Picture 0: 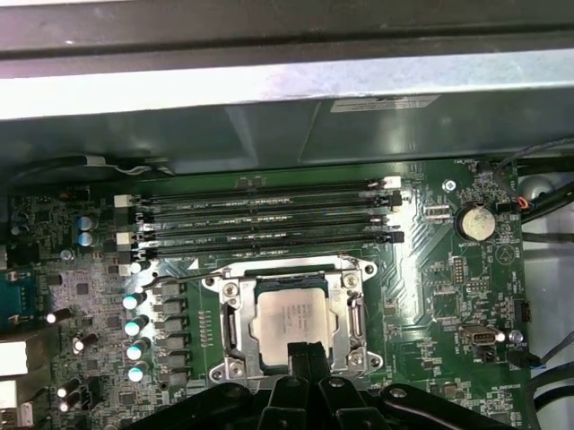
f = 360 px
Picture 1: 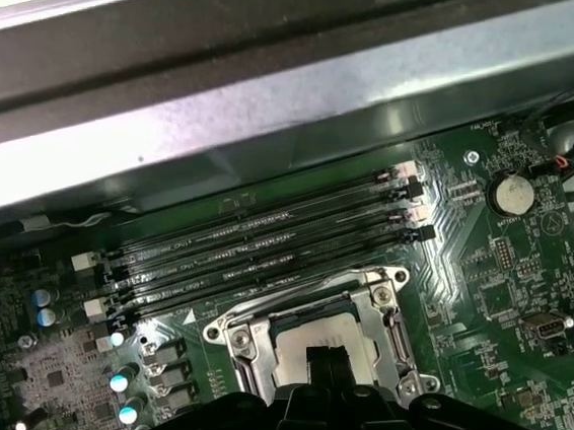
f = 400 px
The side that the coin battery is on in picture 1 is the right.
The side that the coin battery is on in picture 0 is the right.
